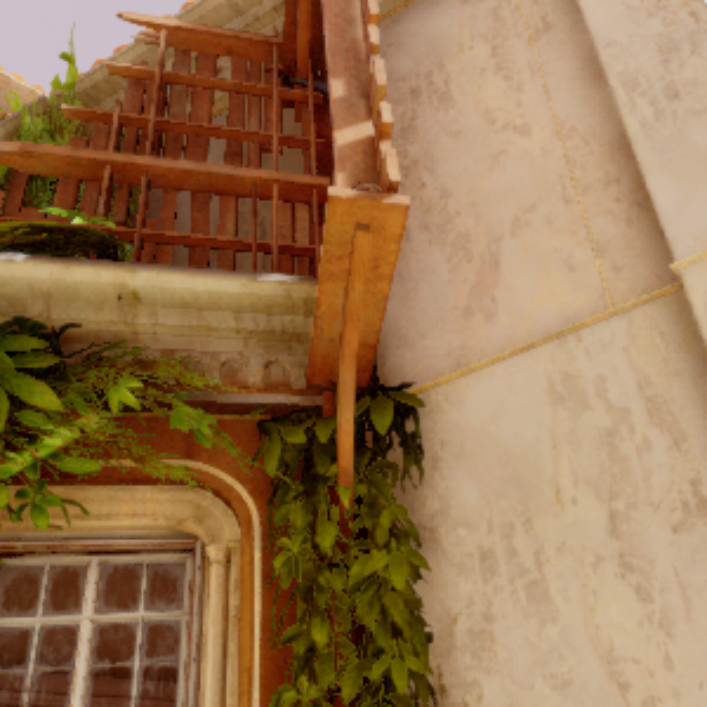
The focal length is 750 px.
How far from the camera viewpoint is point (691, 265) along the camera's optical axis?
368cm

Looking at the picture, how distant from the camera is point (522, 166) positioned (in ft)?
16.4

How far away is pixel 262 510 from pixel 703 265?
2671mm

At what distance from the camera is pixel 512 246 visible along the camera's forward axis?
4.67m

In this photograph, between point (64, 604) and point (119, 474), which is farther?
point (64, 604)

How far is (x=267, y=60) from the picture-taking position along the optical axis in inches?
263

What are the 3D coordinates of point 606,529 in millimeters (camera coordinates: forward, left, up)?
(3354, -1198, -832)

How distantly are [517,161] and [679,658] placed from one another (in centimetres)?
334

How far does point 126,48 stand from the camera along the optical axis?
7673 millimetres

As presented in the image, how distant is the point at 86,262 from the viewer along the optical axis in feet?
14.3

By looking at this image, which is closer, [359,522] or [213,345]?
[359,522]

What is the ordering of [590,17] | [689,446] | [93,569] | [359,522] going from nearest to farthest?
1. [689,446]
2. [359,522]
3. [93,569]
4. [590,17]

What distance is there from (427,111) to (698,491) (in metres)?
3.70

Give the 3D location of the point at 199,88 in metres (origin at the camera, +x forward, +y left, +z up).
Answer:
(6.34, 1.11, 1.96)

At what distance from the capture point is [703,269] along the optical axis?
143 inches

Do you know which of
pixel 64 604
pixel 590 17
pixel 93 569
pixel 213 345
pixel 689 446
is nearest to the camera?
pixel 689 446

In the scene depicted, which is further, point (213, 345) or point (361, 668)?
point (213, 345)

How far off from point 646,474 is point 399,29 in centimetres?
467

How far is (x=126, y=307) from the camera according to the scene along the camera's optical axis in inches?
179

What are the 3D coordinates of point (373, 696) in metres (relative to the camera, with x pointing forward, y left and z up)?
(3.36, -0.09, -1.60)

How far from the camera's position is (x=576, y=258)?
434cm

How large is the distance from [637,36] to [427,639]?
12.6 ft

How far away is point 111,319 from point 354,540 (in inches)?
72.5
